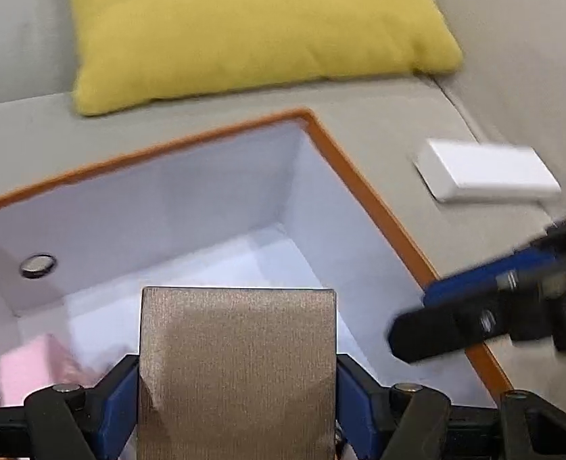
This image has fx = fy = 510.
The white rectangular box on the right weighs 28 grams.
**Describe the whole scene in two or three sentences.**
An open box with a white interior and an orange-brown rim sits on a beige, sofa-like surface, with a yellow cushion behind it and a white rectangular box to the right. A brown block-like object is at the bottom of the view between black and blue gripper parts. A pink object is partly visible at the lower left.

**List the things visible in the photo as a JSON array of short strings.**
["yellow cushion", "beige sofa-like surface", "open box with white interior and orange-brown rim", "brown block-like object", "white rectangular box", "pink object", "small dark-rimmed round object", "black and blue gripper parts"]

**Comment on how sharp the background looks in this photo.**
The background looks soft and slightly blurry.

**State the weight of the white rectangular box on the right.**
The white rectangular box on the right weighs 28 grams.

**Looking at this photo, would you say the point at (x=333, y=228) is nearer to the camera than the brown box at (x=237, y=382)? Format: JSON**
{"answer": false}

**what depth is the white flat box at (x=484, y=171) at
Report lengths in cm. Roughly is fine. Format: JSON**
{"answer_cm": 44}

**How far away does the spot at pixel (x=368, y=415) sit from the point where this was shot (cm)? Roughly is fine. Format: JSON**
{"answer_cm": 10}

